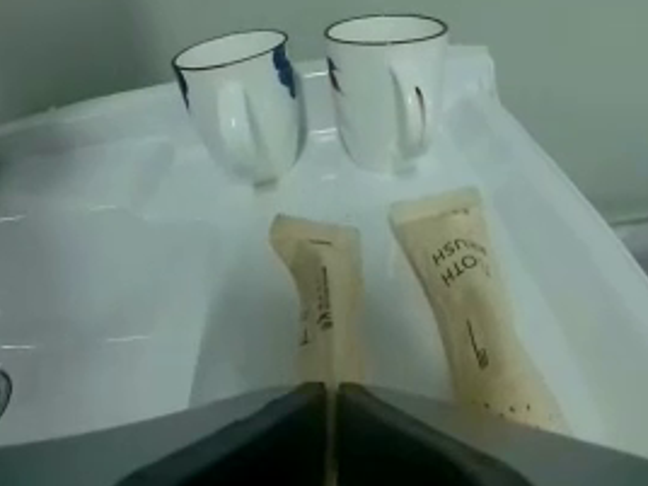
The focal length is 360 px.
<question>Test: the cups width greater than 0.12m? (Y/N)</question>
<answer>N</answer>
